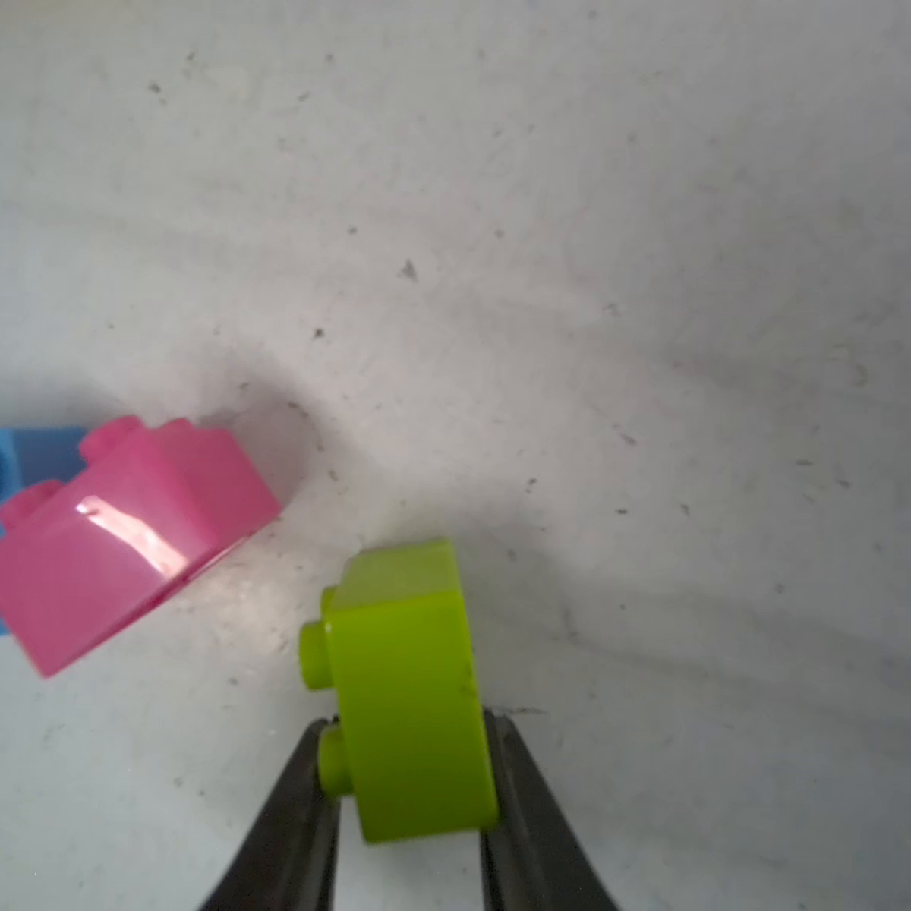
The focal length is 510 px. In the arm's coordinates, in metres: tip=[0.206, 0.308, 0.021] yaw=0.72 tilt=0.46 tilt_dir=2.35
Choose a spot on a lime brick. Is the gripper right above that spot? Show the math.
Lime brick: at (405, 678)
Spot straight below the gripper: (415, 746)
Gap right in the picture ≈ 0.000 m
Gap up in the picture ≈ 0.021 m
Picture right, in the arm's axes = (cos(yaw), sin(yaw)) = (cos(0.72), sin(0.72)) = (0.752, 0.659)
Picture up, in the arm's axes = (-sin(yaw), cos(yaw)) = (-0.659, 0.752)
Move = gap right * picture right + gap up * picture up = 0.000 * (0.752, 0.659) + 0.021 * (-0.659, 0.752) = (-0.014, 0.016) m
New position = tip + move = (0.206, 0.308) + (-0.014, 0.016) = (0.192, 0.324) m
Length of the move = sqrt((-0.014)^2 + 0.016^2) = 0.021 m
Lined up (within 0.02 m)? 0.021 >= 0.02, so no
